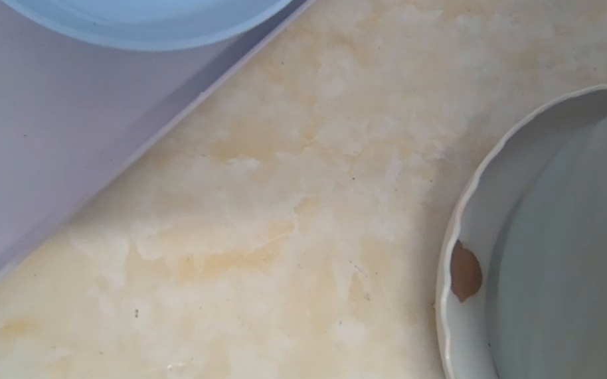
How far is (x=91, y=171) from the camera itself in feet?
0.63

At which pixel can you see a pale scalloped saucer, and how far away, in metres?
(459, 352), 0.237 metres

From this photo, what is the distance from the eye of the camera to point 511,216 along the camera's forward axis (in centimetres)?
24.8

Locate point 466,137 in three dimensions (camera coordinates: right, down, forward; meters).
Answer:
(0.082, -0.026, 0.249)

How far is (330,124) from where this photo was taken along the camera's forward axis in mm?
228

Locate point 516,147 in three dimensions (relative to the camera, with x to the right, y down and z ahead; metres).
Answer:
(0.108, -0.021, 0.253)

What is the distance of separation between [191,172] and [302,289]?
0.07m

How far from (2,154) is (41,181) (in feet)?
0.07

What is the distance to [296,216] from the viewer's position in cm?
21.9

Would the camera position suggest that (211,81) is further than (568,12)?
No

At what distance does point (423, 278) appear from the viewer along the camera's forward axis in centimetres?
23.5

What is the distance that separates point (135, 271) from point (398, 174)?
0.450 feet

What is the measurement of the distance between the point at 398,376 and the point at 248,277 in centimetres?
8.6

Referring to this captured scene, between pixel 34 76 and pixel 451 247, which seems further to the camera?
pixel 451 247

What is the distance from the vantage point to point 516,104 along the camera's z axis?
0.26m

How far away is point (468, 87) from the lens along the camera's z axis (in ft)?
0.83

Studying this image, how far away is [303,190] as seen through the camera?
0.22m

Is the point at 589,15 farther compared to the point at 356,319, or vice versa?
the point at 589,15
